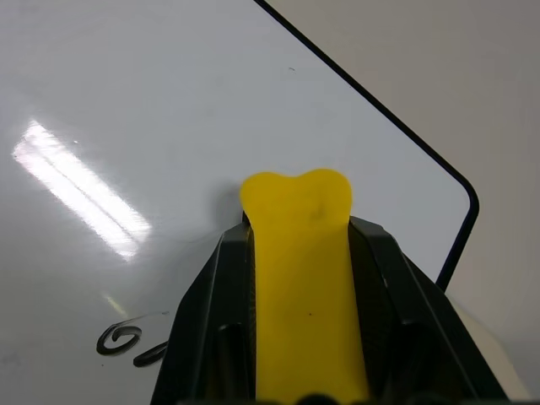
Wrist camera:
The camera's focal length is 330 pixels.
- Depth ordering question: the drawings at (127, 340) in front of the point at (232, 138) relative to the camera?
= yes
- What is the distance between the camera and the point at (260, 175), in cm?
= 10.1
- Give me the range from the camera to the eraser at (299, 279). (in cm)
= 8.6
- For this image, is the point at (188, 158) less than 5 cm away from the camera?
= no
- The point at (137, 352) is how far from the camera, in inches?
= 3.4
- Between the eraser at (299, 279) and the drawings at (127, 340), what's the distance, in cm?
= 4.7
